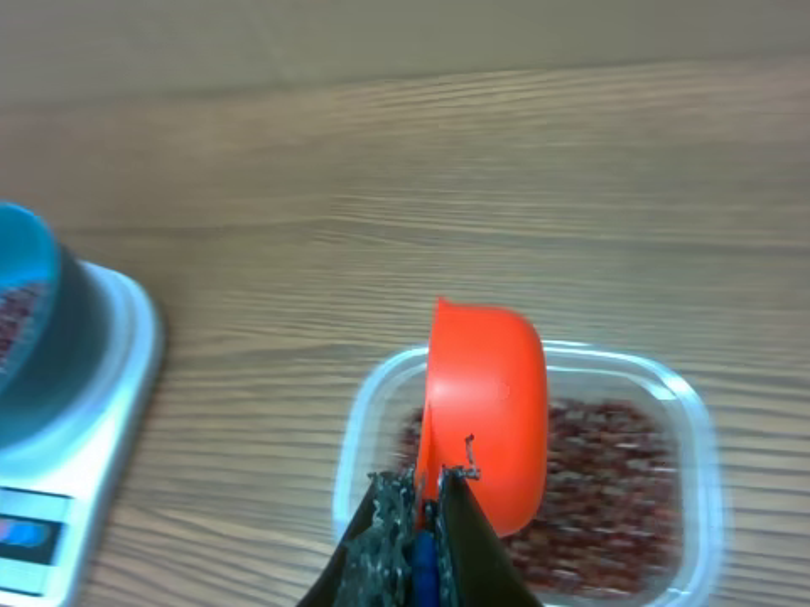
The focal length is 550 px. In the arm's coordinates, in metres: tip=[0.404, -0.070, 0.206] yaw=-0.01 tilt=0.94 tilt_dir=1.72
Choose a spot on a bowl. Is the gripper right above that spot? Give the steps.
Bowl: pixel (594, 373)
Where the gripper would land: (528, 565)
Error right in the image: about 0.040 m
Error up in the image: about 0.076 m
Image right, in the arm's axes = (cos(yaw), sin(yaw)) = (cos(-0.01), sin(-0.01)) = (1.000, -0.010)
Image up, in the arm's axes = (-sin(yaw), cos(yaw)) = (0.010, 1.000)
Move = error right * image right + error up * image up = 0.040 * (1.000, -0.010) + 0.076 * (0.010, 1.000) = (0.041, 0.076) m
Target = tip + move = (0.404, -0.070) + (0.041, 0.076) = (0.445, 0.006) m
Distance to move = sqrt(0.041^2 + 0.076^2) = 0.086 m
Lined up (within 0.02 m)? 0.086 >= 0.02, so no
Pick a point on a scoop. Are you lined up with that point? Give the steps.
Scoop: pixel (485, 388)
Where the gripper would land: (528, 565)
Error right in the image: about 0.007 m, after correcting for the viewing angle (in raw pixels, the point is left of the landing spot)
Error up in the image: about 0.028 m
Image right, in the arm's axes = (cos(yaw), sin(yaw)) = (cos(-0.01), sin(-0.01)) = (1.000, -0.010)
Image up, in the arm's axes = (-sin(yaw), cos(yaw)) = (0.010, 1.000)
Move = error right * image right + error up * image up = 0.007 * (1.000, -0.010) + 0.028 * (0.010, 1.000) = (0.007, 0.028) m
Target = tip + move = (0.404, -0.070) + (0.007, 0.028) = (0.411, -0.042) m
Distance to move = sqrt(0.007^2 + 0.028^2) = 0.029 m
Lined up (within 0.02 m)? 0.029 >= 0.02, so no
